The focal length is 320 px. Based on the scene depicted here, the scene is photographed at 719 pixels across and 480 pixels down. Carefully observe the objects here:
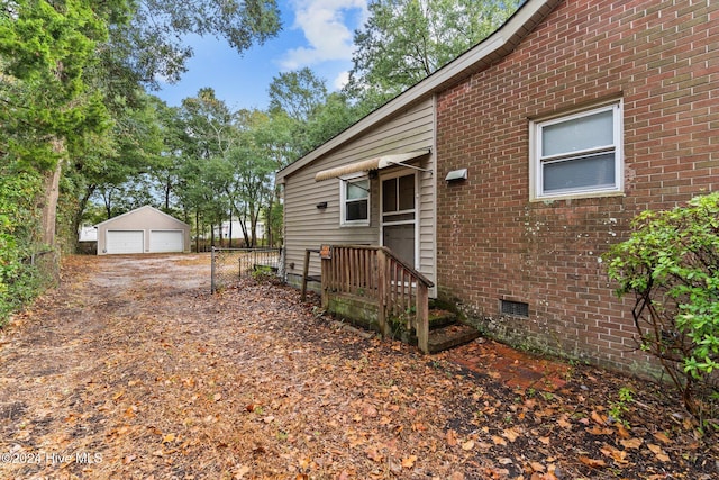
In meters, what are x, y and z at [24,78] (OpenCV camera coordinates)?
(-5.66, -2.73, 5.46)

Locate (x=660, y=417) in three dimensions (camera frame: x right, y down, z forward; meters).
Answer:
(2.52, 1.49, 2.71)

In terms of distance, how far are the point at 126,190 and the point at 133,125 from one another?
70.0ft

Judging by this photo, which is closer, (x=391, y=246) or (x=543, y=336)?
(x=543, y=336)

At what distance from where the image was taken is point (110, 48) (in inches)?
397

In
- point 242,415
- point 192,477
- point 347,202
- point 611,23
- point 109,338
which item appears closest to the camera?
point 192,477

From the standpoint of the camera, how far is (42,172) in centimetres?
769

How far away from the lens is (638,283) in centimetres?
261

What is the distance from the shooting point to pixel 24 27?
17.0ft

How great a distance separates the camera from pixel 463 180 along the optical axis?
194 inches

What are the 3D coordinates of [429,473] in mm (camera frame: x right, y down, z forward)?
(475, 1580, 2186)

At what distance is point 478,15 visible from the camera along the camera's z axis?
15180 millimetres

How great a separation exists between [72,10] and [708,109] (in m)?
9.51

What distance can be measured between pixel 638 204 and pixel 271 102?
27695 mm

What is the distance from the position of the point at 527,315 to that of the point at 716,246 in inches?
83.5

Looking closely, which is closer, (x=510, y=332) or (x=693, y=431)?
(x=693, y=431)

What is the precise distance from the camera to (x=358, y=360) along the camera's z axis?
406 centimetres

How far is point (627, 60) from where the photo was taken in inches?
137

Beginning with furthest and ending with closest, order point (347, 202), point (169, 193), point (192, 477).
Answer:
point (169, 193)
point (347, 202)
point (192, 477)

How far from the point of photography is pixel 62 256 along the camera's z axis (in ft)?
40.8

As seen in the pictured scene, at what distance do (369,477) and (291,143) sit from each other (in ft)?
74.5

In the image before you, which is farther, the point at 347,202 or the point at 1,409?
the point at 347,202

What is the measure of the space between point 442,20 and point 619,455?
18.0m
